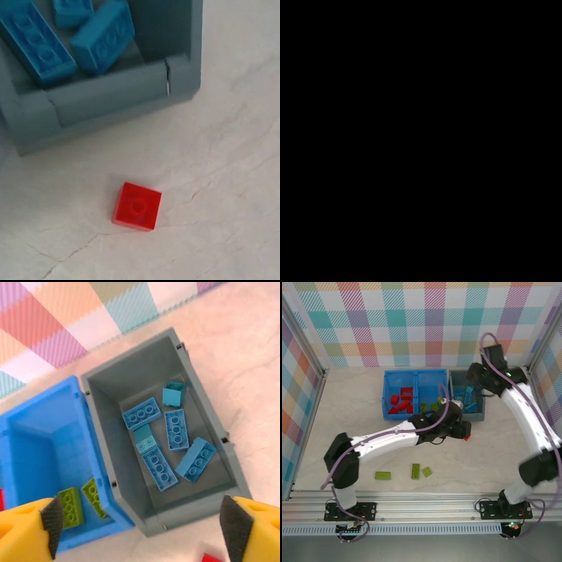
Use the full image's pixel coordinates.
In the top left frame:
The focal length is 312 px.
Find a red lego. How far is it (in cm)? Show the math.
Location: (137, 207)
Opposite edges: (131, 228), (142, 186)
Apparent size = √((142 - 131)² + (228 - 186)²) = 43 px
True size ≈ 3.4 cm
Distance from the camera = focal length · true size / apparent size = 312 · 3.4 / 43 = 24.7 cm
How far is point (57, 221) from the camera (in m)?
0.242
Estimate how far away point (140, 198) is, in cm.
24.6
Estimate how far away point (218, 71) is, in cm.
33.7
